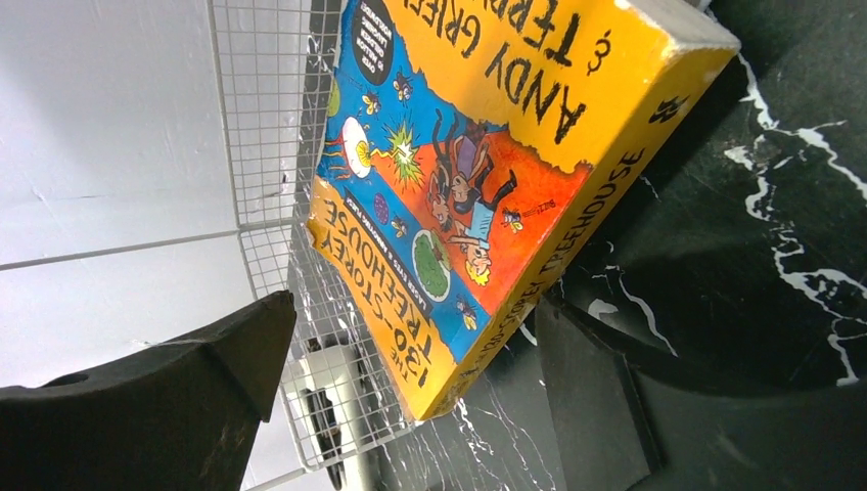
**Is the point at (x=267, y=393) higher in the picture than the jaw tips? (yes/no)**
No.

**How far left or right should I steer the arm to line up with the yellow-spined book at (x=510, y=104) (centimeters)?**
Roughly 2.8 cm right for the yellow-spined book at (x=510, y=104).

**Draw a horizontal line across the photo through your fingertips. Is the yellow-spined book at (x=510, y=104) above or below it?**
The yellow-spined book at (x=510, y=104) appears above the fingertips in the photo.

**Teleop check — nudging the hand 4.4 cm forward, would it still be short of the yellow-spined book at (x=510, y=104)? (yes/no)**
no

